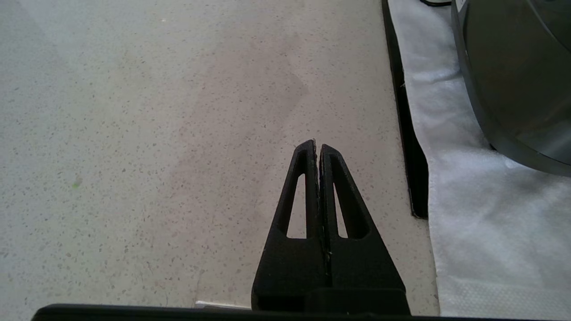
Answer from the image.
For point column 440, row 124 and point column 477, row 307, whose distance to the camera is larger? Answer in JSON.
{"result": "point column 440, row 124"}
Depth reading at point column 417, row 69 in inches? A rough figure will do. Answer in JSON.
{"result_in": 16}
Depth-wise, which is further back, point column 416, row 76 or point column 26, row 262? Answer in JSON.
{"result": "point column 416, row 76"}
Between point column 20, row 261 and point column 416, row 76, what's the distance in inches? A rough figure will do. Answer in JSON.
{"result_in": 20}
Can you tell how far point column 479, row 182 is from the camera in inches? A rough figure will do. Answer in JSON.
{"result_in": 13}
